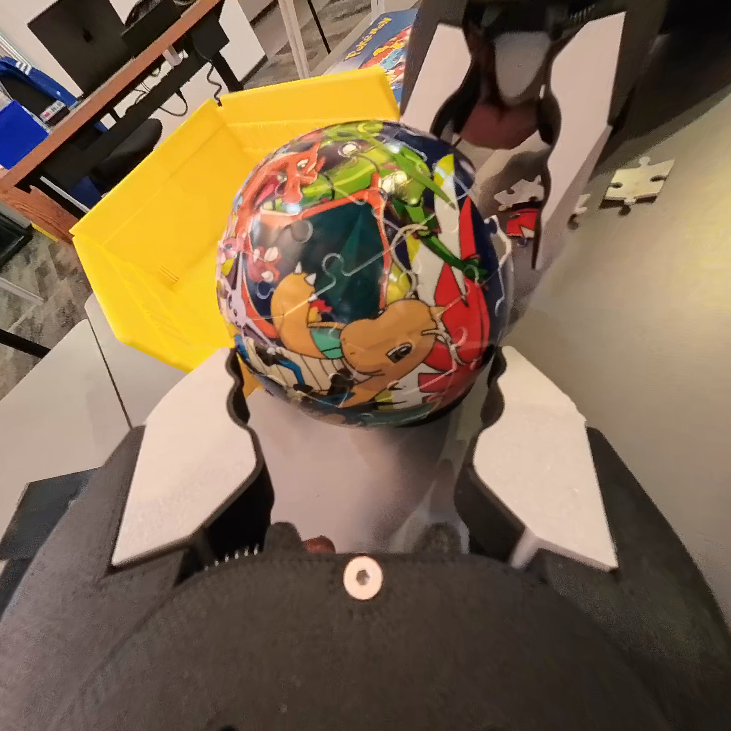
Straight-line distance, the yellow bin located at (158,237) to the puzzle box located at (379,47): 32.4 cm.
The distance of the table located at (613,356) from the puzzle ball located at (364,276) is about 14.5 cm.
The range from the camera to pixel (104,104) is 118.5 cm.
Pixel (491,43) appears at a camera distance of 16.6 cm.
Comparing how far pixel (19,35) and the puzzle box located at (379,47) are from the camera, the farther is pixel (19,35).
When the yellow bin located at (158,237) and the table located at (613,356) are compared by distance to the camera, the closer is the table.
